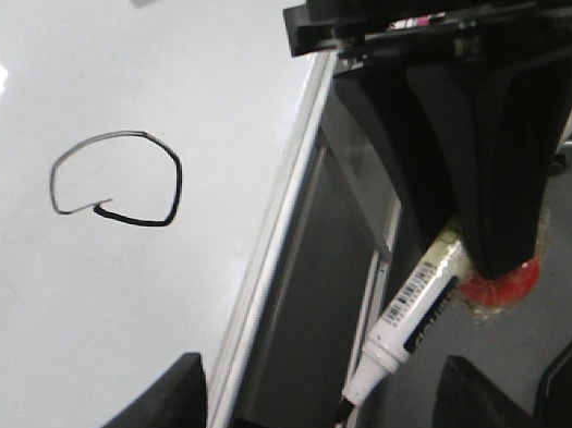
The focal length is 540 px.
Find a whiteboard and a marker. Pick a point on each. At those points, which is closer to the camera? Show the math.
Whiteboard: at (89, 302), depth ~ 33.2 cm
Marker: at (422, 300), depth ~ 16.7 cm
Comparison: 16.7 < 33.2
Answer: marker
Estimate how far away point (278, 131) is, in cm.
42.2
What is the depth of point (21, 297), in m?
0.319
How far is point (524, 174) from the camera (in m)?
0.162
